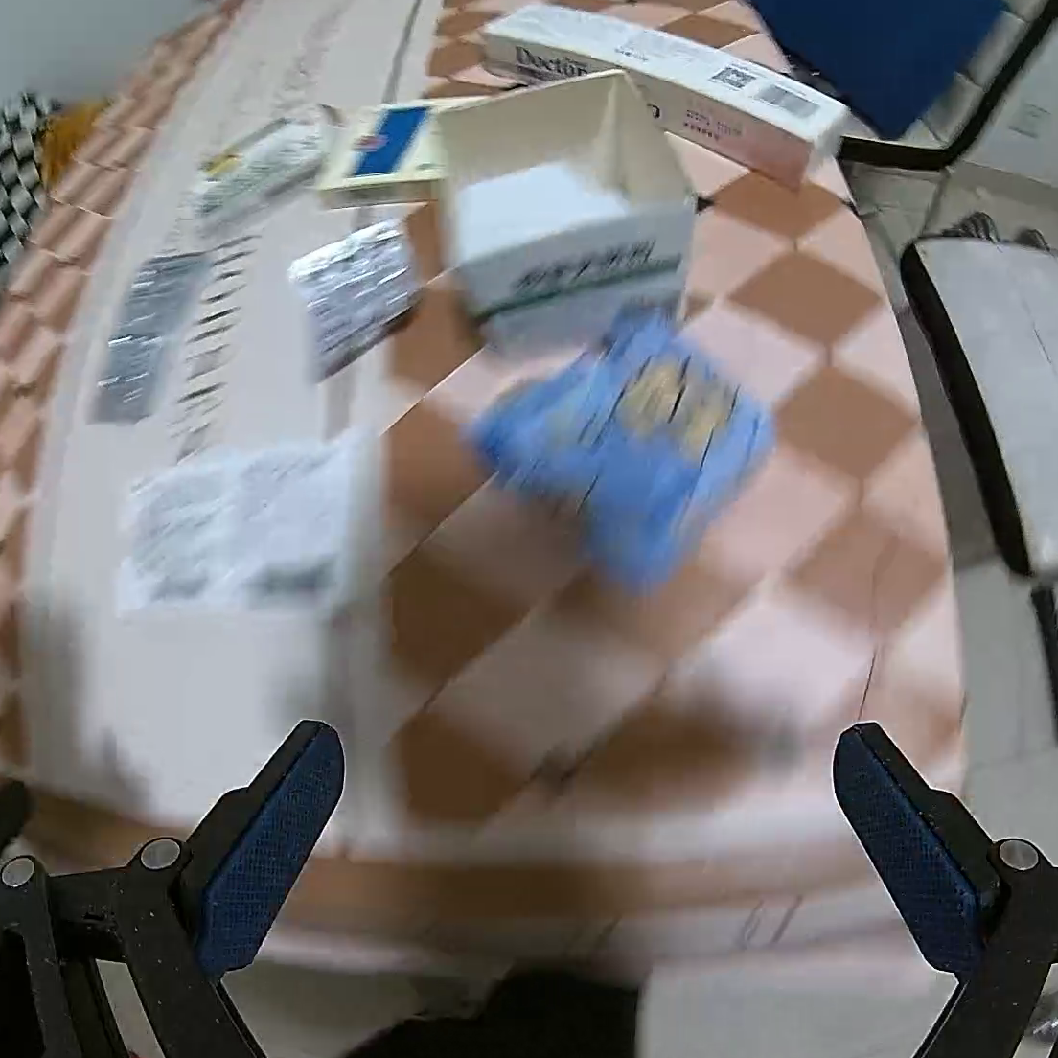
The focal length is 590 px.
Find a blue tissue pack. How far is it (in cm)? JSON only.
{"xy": [641, 441], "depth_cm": 20.9}
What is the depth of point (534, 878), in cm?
19.2
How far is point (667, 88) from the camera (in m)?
0.224
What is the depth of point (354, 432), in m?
0.227
